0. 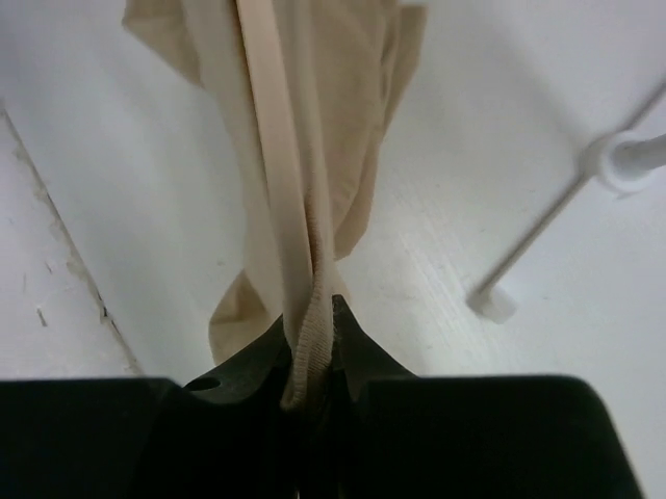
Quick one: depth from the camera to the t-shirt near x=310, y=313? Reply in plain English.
Depth: 119mm.
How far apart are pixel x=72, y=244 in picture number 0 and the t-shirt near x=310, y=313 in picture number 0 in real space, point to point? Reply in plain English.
About 358mm apart.
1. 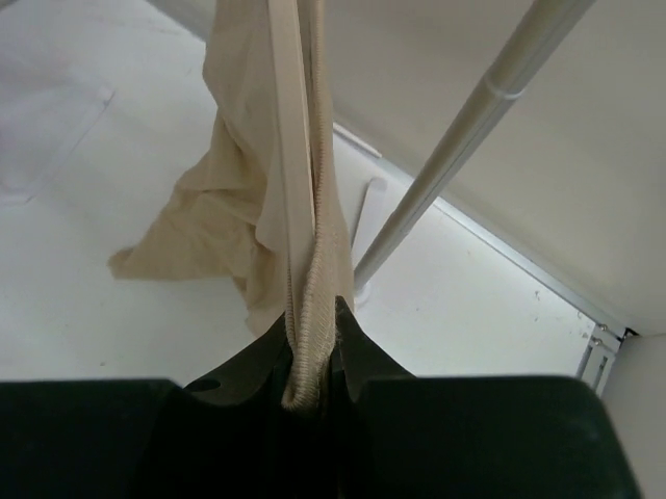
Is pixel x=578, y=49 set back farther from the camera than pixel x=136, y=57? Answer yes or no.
No.
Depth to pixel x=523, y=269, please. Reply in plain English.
It's 687mm away.
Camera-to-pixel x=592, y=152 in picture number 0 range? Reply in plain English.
375mm from the camera.
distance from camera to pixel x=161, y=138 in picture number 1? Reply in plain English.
I'd say 644mm.
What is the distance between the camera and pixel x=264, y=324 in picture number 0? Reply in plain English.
Around 383mm.
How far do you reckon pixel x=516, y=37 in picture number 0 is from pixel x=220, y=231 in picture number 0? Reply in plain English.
It comes to 336mm.
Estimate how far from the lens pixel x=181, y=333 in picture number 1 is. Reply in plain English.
It's 552mm away.
